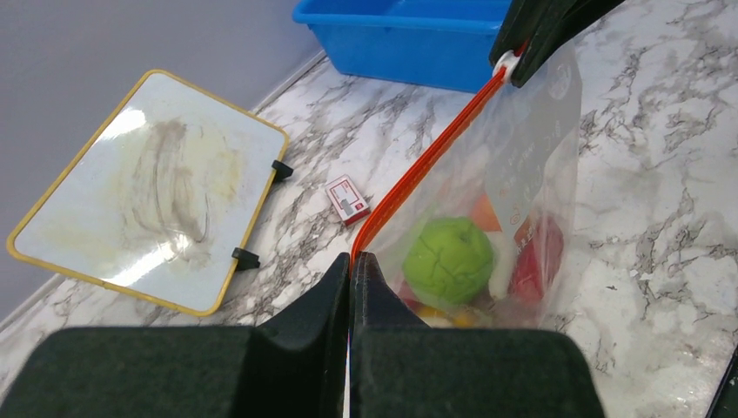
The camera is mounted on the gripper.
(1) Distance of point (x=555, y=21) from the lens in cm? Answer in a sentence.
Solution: The camera is 17.0 cm from point (x=555, y=21).
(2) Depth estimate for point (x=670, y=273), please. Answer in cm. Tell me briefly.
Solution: 34.2 cm from the camera.
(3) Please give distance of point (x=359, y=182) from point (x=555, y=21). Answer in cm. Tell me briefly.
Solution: Just about 36.4 cm.
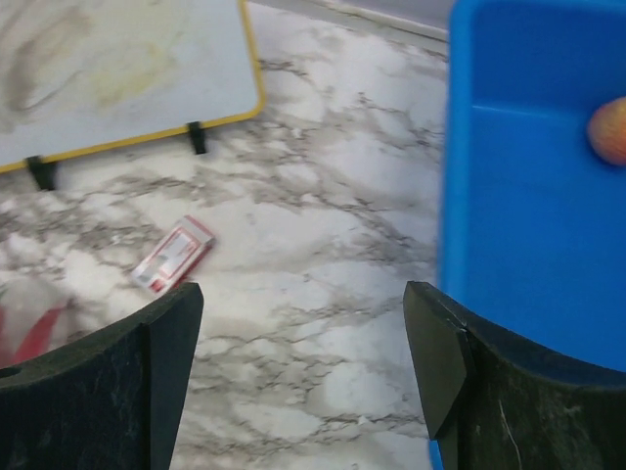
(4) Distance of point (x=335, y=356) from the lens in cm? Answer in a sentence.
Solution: The camera is 37.4 cm from point (x=335, y=356).
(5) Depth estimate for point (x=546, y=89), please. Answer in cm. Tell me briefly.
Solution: 41.8 cm from the camera.
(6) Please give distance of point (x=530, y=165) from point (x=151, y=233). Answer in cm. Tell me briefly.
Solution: Just about 38.3 cm.
